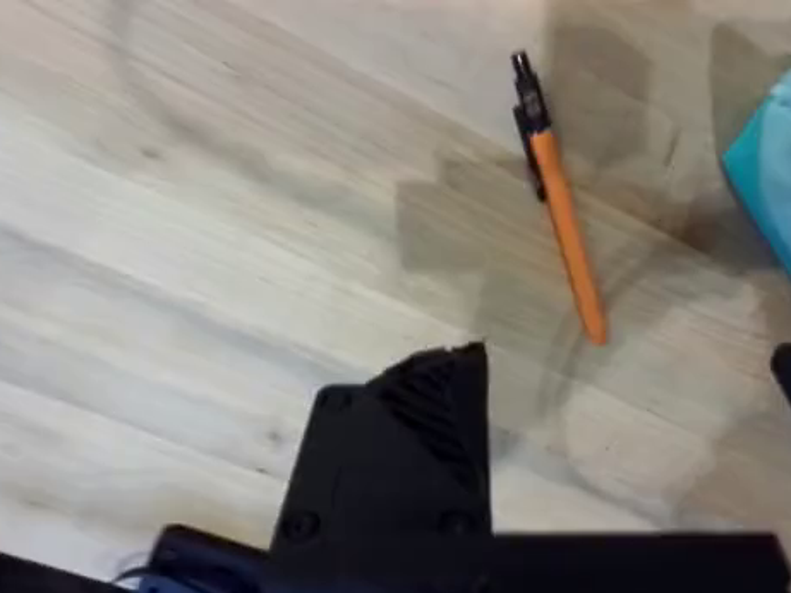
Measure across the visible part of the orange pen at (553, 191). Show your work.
Real span ≈ 14.3 cm
Edge pixels: (515, 54), (596, 343)
Span in pixels = √((596 − 515)² + (343 − 54)²) = 300 px
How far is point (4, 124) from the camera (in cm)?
26.8
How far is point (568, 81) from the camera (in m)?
0.268
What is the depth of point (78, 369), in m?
0.323
